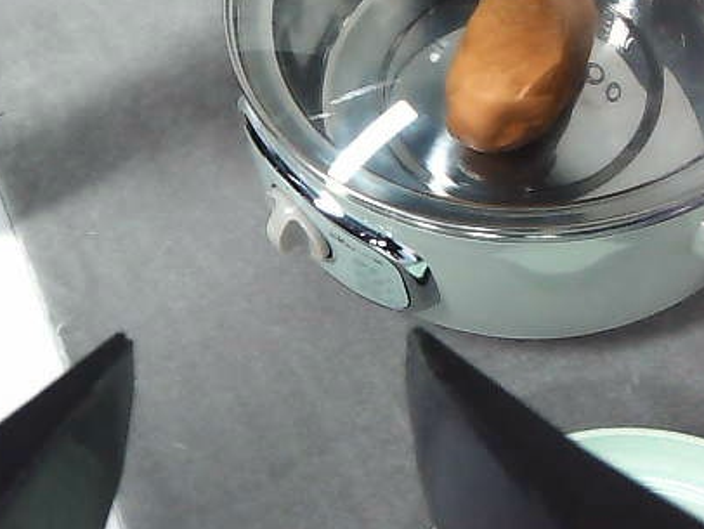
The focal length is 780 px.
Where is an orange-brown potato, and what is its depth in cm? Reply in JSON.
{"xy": [519, 63], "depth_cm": 33.5}
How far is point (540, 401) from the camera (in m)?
0.367
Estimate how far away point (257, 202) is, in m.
0.451
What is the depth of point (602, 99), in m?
0.391
